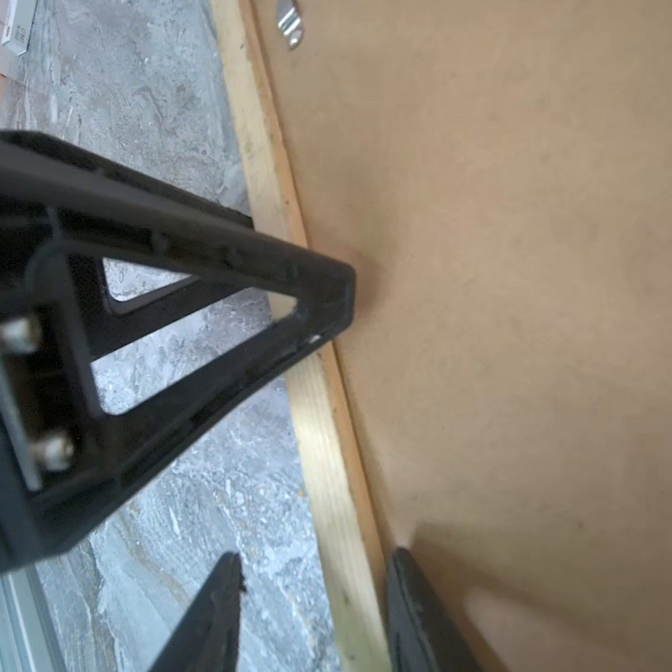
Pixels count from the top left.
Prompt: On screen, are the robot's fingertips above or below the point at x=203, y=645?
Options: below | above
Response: above

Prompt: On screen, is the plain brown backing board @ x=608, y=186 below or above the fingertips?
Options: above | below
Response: above

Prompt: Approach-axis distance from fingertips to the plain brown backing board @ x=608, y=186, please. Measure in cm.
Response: 1.8cm

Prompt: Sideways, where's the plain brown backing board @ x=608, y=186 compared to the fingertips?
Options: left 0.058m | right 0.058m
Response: right 0.058m

